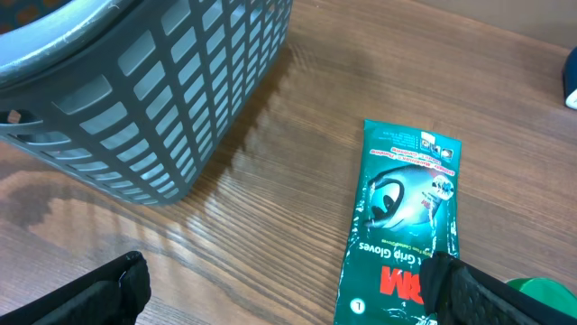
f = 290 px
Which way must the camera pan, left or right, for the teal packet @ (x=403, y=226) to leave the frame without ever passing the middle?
left
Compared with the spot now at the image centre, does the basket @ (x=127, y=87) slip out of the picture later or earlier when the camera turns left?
later
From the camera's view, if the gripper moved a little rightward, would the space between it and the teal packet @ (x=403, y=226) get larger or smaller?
smaller
